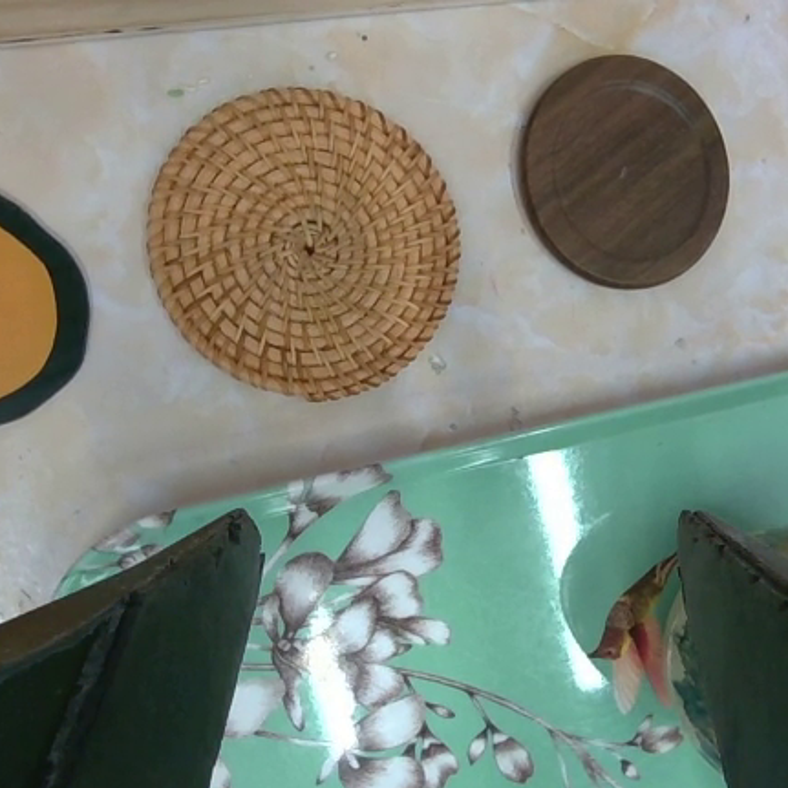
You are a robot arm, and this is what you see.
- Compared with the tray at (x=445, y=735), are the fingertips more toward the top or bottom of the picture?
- top
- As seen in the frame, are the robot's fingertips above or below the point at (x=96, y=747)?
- above
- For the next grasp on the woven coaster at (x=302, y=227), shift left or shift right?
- left
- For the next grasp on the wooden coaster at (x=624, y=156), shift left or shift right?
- right
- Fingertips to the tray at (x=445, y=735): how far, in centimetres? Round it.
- 16 centimetres
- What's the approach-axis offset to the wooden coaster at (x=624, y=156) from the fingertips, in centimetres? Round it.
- 18 centimetres
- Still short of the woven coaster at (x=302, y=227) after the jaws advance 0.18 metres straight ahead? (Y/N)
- N
